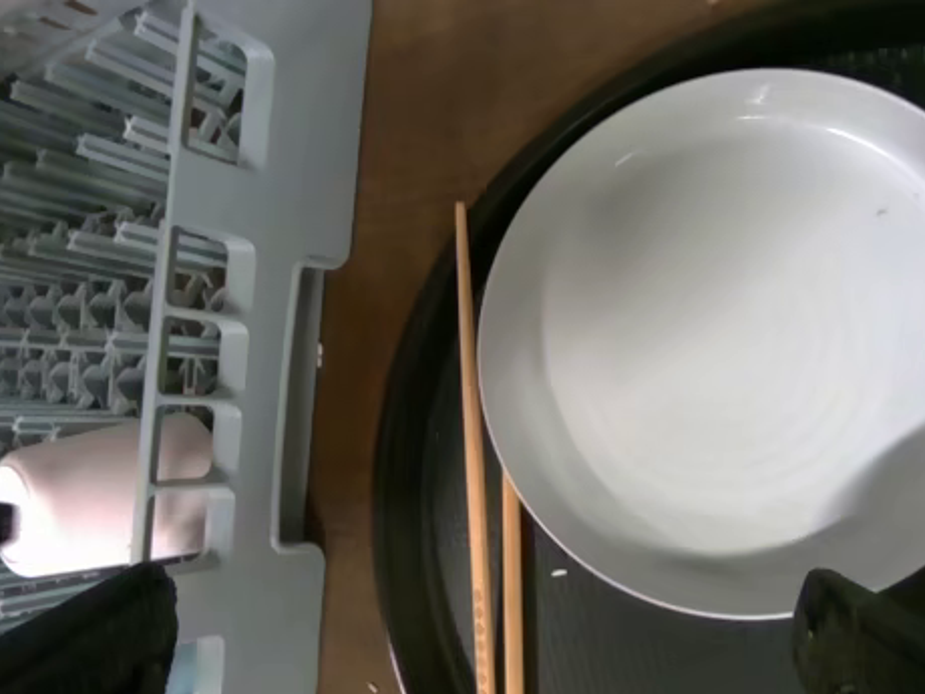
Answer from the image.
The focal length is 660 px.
Q: how far are the fingertips from the plate at x=765, y=322? Roughly is fine. Don't use digits.
Answer: One hundred seventy-eight millimetres
